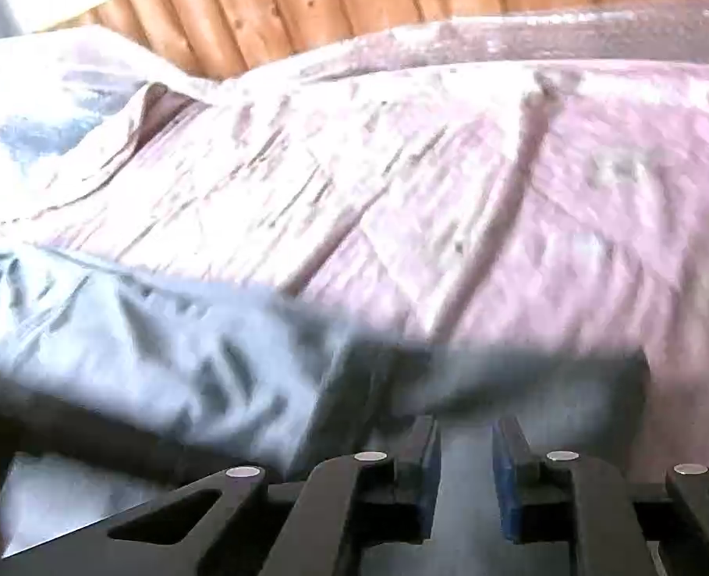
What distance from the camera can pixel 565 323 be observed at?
272 millimetres

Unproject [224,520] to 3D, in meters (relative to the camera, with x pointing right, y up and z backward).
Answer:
(-0.019, -0.032, -0.076)

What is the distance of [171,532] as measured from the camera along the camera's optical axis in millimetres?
79

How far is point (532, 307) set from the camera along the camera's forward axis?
0.289m

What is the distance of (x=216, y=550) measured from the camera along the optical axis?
7.1cm

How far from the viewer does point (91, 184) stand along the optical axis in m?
0.690

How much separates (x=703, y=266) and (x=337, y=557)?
0.271 meters

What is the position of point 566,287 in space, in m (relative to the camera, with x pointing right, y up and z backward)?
(0.110, 0.001, -0.291)

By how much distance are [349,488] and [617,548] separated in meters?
0.041

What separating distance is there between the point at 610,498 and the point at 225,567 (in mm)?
57

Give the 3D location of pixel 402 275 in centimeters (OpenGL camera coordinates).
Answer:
(2.8, 0.7, -34.9)

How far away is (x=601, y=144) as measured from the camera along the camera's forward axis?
371 millimetres

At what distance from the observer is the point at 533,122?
0.420m

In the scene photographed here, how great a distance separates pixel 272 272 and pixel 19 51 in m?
0.702

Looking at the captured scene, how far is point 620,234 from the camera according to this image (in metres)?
0.305

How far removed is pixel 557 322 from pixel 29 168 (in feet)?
2.770

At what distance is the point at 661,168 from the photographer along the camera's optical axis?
1.091 feet
